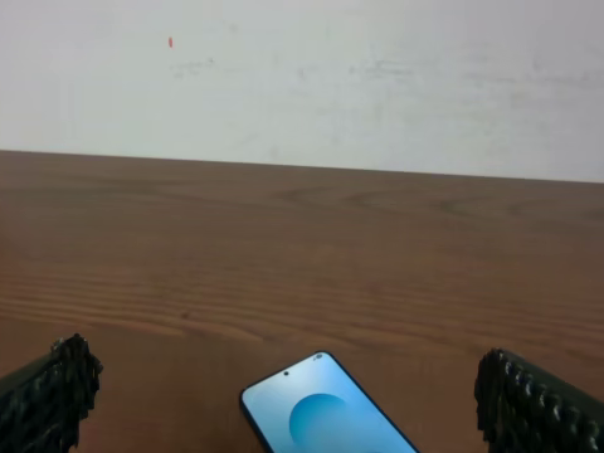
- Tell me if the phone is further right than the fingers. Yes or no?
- yes
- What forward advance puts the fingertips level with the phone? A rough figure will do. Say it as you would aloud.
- eleven centimetres
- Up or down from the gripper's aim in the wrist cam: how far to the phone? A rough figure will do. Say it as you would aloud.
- fifteen centimetres down
